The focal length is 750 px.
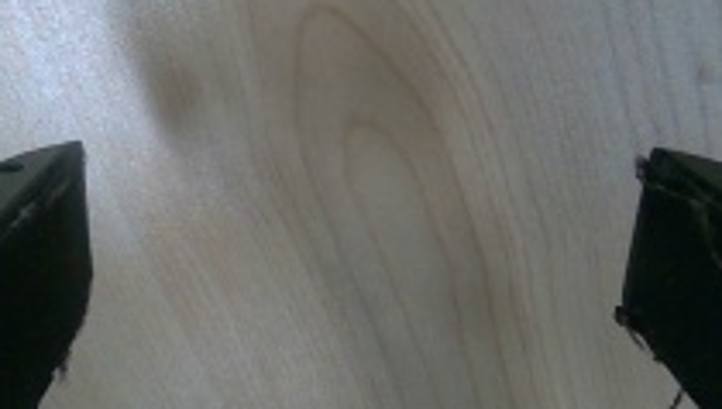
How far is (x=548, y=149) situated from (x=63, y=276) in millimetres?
90

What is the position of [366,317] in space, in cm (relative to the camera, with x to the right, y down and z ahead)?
(0.1, 2.2, 15.0)

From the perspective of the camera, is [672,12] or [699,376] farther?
[672,12]

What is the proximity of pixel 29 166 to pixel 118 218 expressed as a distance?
0.050 metres

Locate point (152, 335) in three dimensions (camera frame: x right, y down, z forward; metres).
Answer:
(-0.041, 0.026, 0.146)

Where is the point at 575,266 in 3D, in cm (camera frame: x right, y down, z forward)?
(4.1, 1.2, 15.1)

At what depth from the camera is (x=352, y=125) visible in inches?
5.31

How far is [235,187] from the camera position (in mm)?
137

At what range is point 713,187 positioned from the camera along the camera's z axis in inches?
3.44

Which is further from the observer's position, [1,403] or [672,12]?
[672,12]

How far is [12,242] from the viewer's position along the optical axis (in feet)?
0.241

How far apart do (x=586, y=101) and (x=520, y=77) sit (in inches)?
0.52

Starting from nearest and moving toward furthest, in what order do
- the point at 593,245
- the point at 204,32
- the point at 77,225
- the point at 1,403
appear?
1. the point at 1,403
2. the point at 77,225
3. the point at 204,32
4. the point at 593,245

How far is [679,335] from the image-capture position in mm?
93

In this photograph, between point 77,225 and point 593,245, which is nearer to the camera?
point 77,225

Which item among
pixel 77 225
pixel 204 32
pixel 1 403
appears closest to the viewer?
pixel 1 403

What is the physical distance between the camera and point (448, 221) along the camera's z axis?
0.473 feet

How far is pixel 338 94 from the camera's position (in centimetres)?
13.3

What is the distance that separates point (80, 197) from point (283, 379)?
7.2cm

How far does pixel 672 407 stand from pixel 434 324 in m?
0.056

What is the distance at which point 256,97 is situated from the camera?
131 millimetres

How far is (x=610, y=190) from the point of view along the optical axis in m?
0.146

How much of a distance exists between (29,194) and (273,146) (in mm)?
59
